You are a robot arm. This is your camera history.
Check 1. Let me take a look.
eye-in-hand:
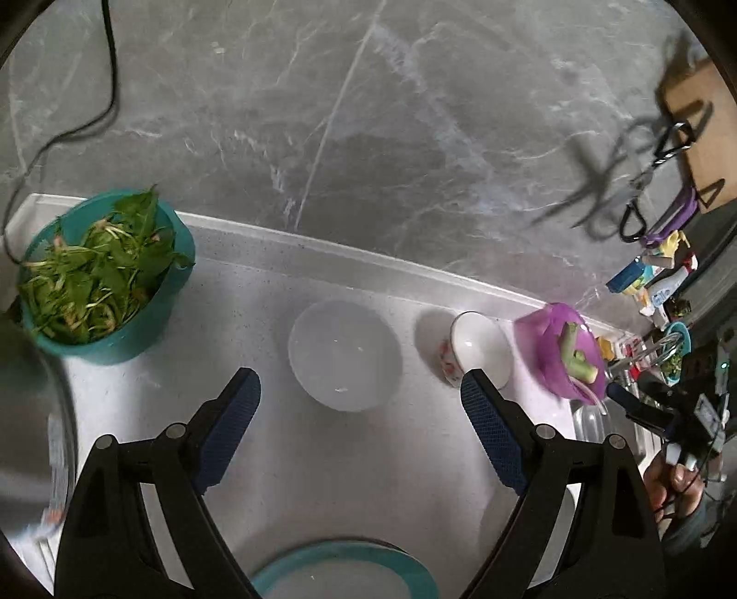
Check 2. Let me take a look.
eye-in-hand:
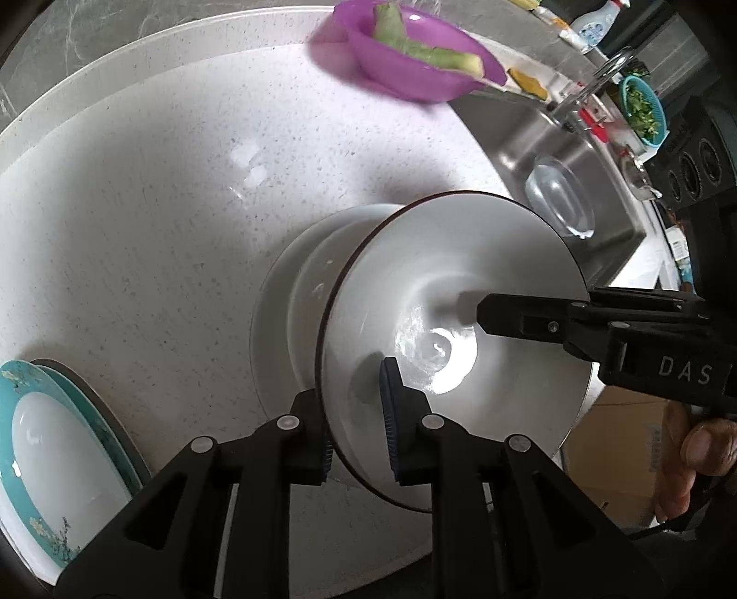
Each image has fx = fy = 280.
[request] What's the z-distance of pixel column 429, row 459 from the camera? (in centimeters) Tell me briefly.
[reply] Close to 6.6 centimeters.
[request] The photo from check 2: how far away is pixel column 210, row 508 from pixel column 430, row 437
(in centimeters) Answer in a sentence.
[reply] I get 6.2 centimeters.
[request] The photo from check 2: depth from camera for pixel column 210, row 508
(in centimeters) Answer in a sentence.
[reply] That's 4.8 centimeters.
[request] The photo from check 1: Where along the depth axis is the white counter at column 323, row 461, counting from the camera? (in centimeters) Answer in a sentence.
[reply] I'd estimate 24.3 centimeters.
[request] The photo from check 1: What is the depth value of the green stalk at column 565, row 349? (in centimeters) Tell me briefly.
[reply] Depth: 42.6 centimeters.
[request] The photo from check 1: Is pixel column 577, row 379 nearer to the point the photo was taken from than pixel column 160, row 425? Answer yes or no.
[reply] no
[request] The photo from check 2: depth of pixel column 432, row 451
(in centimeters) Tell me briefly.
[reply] 6.8 centimeters, roughly.
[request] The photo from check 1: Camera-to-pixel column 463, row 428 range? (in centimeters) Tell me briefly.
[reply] Approximately 33.3 centimeters.
